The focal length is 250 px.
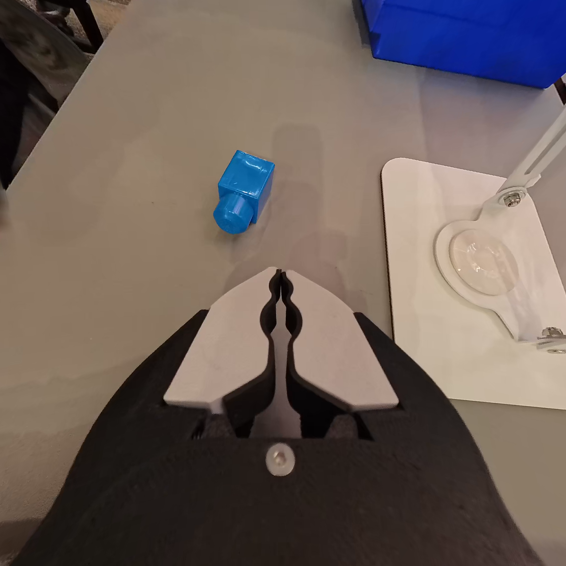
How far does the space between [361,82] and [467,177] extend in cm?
16.8

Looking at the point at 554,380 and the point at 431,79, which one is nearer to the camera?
the point at 554,380

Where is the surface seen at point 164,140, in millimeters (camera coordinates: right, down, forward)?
(-108, -128, 225)

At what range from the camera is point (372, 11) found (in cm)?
30.1

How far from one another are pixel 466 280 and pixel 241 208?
0.19 meters

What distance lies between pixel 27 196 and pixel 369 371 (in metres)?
0.26

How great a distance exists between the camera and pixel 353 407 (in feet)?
0.21

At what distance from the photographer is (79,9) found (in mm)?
550

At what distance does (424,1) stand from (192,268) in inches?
14.79

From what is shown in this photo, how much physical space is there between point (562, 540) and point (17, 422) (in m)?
0.34

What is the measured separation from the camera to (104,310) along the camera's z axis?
0.537 feet

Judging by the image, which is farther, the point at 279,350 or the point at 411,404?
the point at 279,350

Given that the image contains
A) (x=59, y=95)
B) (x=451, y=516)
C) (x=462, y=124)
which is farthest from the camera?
(x=462, y=124)

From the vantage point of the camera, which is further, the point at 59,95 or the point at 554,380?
the point at 59,95

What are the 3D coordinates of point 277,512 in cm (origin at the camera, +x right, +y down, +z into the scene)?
(-0.1, 4.0, 4.3)

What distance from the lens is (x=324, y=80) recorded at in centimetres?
29.4

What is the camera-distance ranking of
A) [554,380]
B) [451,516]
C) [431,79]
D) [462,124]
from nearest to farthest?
[451,516] < [554,380] < [462,124] < [431,79]

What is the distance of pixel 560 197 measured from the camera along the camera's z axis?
28.1cm

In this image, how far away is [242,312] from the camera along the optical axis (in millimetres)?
95

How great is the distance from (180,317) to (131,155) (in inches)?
5.99

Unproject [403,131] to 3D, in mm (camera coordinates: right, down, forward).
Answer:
(135, -169, 282)

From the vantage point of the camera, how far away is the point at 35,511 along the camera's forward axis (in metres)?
0.12

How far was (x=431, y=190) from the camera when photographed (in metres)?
0.25
